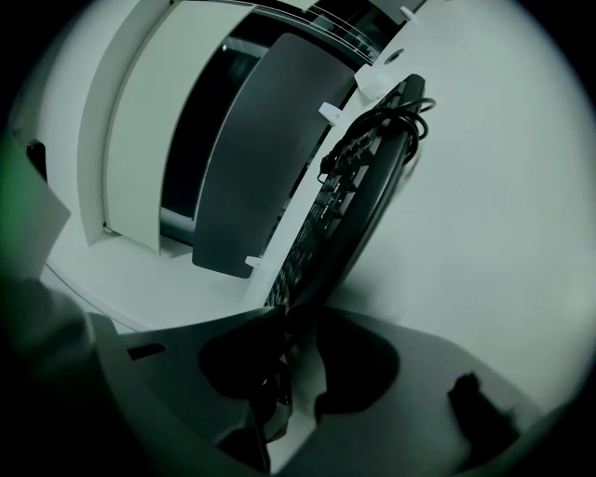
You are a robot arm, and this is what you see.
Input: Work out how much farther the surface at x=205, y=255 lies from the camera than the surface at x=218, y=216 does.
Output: 64 millimetres
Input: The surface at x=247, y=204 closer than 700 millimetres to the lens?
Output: yes
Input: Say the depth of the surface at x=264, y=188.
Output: 384 millimetres
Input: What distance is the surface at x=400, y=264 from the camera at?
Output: 91 millimetres
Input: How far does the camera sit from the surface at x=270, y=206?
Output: 418 millimetres
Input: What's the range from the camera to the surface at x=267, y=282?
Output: 372 millimetres
